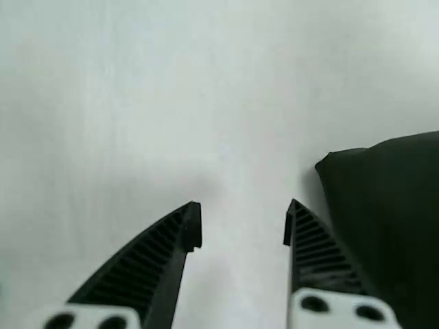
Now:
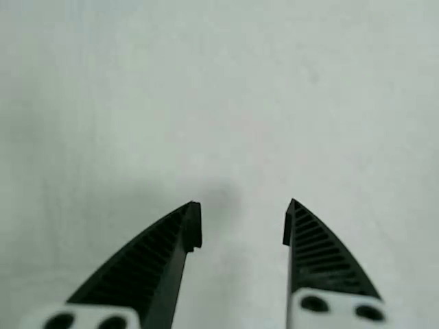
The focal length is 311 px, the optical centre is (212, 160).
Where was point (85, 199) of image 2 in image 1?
[101, 191]
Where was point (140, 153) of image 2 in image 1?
[152, 150]
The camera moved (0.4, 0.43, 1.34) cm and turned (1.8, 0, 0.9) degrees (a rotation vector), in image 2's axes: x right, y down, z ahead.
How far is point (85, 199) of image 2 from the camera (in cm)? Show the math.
Same point in image 1: (101, 191)
Lens distortion: small
With the camera's turn undone = (101, 191) rotated by (-1.8, 0, -0.9) degrees = (101, 203)
Disparity in x = 101 - 85 = 16 px
Pixels from centre = 101 - 212 = -111 px
Depth = (focal length × move right - pixels from centre × move ahead) / disparity = (311 × 0.4 - (-111) × 1.34) / 16 = (124.4 - (-148.74)) / 16 = 273.14 / 16 = 17.1 cm
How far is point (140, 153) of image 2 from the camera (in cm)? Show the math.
Same point in image 1: (152, 150)
Lens distortion: small
With the camera's turn undone = (152, 150) rotated by (-1.8, 0, -0.9) degrees = (152, 161)
Disparity in x = 152 - 140 = 12 px
Pixels from centre = 152 - 212 = -60 px
Depth = (focal length × move right - pixels from centre × move ahead) / disparity = (311 × 0.4 - (-60) × 1.34) / 12 = (124.4 - (-80.4)) / 12 = 204.8 / 12 = 17.1 cm
